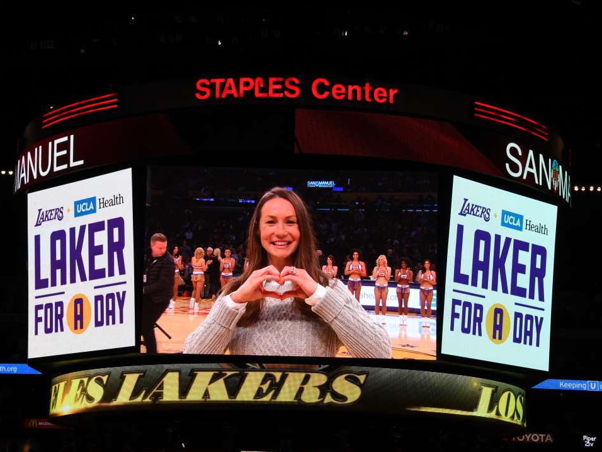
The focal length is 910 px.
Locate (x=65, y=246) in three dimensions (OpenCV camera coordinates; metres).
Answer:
(-4.02, 0.35, 15.43)

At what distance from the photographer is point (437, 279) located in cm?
1483

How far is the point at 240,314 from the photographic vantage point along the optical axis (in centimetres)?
1463

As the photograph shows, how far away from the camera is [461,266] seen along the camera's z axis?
14.9 metres

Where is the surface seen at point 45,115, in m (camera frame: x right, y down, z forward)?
(-4.58, -1.99, 16.27)

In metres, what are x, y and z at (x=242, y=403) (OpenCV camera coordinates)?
(-0.93, 2.83, 14.44)

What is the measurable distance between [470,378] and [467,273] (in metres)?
1.84

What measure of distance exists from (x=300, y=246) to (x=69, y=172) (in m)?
4.17

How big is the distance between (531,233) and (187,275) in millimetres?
5979

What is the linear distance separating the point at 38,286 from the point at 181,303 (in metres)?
2.85

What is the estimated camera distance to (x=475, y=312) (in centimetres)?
1498

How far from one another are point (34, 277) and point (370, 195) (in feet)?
19.8

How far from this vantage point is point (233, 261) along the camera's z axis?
14.9m

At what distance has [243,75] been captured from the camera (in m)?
14.9

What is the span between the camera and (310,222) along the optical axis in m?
14.8

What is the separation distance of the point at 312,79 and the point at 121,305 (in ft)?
15.9

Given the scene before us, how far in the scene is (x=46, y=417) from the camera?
2954 centimetres

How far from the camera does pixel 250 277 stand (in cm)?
1465
